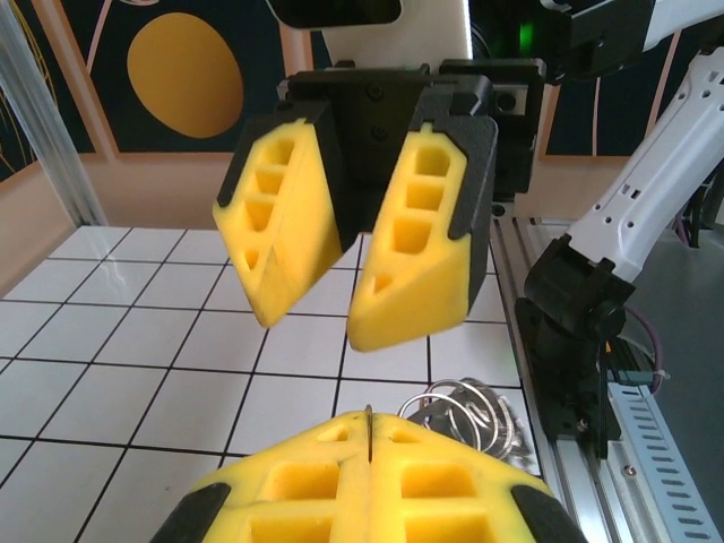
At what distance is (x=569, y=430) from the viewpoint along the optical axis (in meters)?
0.43

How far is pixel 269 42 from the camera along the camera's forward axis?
63.1cm

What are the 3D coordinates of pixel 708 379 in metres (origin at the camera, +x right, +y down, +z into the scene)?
(0.379, 0.115, 0.481)

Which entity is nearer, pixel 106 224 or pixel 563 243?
pixel 563 243

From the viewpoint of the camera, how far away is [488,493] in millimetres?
62

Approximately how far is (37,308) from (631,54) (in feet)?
2.35

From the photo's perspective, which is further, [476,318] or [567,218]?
[567,218]

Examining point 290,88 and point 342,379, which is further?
point 342,379

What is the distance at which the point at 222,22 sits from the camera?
2.034ft

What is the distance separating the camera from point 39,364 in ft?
1.74

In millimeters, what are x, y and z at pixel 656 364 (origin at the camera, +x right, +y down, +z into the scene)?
(327, 100, 488)

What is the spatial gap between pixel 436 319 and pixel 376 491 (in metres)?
0.07

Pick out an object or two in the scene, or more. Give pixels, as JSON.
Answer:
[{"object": "keyring", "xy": [470, 410]}]

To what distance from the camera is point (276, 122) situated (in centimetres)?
14.9

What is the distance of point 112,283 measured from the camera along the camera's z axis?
648mm

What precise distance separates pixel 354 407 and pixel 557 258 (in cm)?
25.2

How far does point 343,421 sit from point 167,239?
727mm

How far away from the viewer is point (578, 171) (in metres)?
0.69
